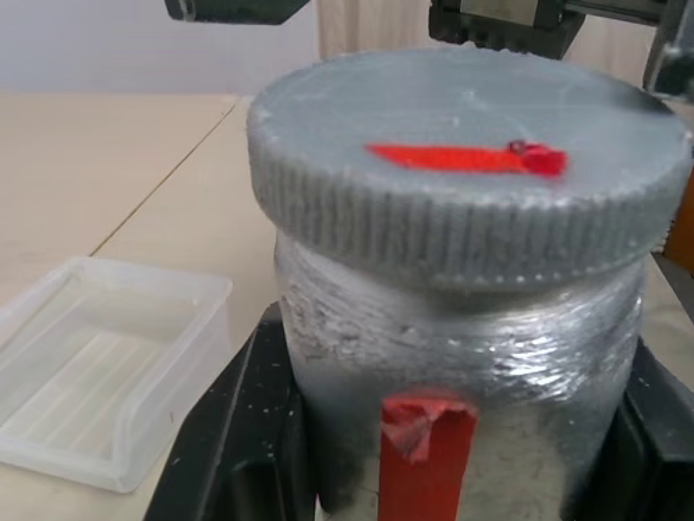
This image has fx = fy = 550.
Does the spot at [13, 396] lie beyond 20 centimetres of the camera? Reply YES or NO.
YES
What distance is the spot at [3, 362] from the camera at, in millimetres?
Roughly 265 millimetres from the viewpoint.
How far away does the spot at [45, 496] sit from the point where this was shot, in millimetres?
I'd say 221 millimetres.
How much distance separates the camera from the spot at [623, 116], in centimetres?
That's 6 centimetres.
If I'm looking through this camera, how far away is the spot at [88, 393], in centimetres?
The camera is 26 centimetres from the spot at [88, 393].
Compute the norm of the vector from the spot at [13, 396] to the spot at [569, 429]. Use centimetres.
It's about 27 centimetres.
